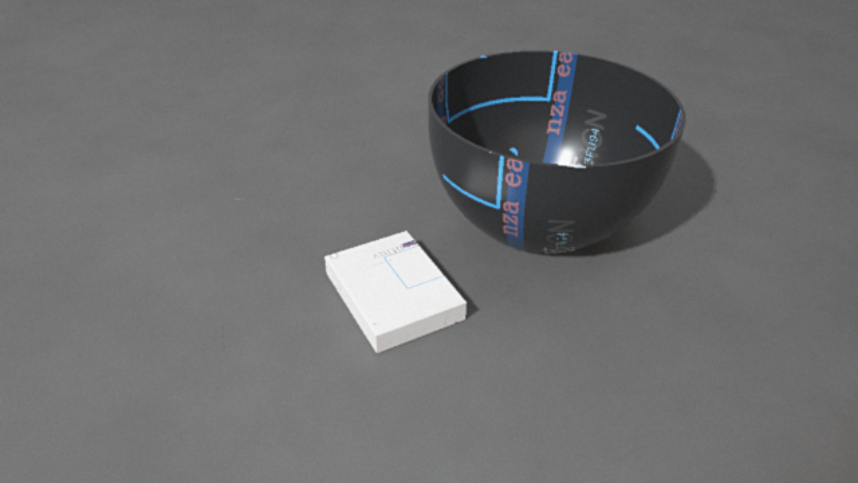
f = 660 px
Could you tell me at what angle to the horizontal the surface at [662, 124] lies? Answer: about 86 degrees
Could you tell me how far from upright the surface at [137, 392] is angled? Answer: about 90 degrees
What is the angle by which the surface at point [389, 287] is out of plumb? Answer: about 90 degrees
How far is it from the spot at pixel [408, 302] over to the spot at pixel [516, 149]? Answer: about 138 mm
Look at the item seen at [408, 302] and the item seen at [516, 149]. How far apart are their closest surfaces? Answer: about 26 mm
